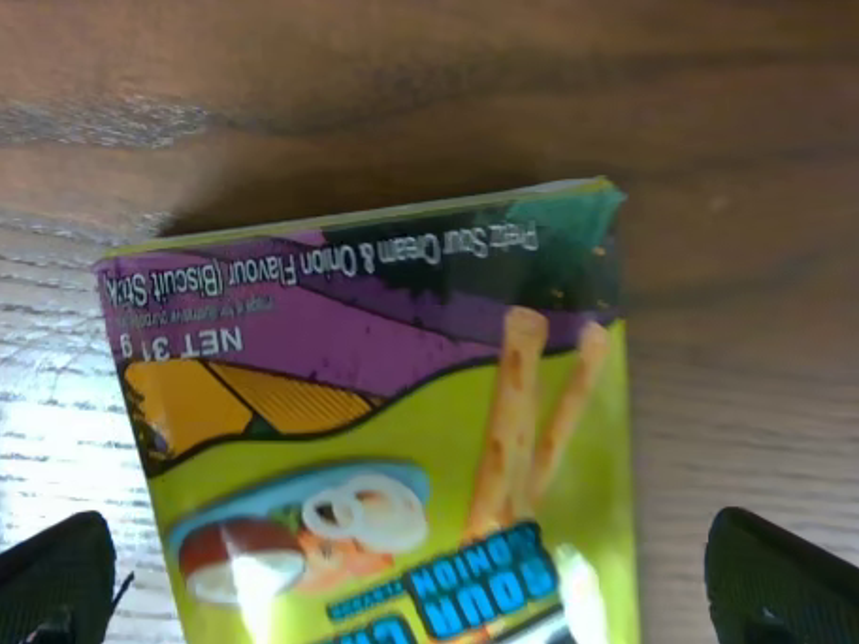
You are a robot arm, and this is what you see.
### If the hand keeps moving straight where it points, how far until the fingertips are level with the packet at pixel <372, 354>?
0.7 centimeters

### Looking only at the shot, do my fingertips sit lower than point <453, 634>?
Nope

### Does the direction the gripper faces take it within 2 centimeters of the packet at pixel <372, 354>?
Nope

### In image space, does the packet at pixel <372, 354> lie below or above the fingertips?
Above

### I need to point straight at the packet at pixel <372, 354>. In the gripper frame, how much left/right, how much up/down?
Left: 0.4 centimeters, then up: 3.2 centimeters

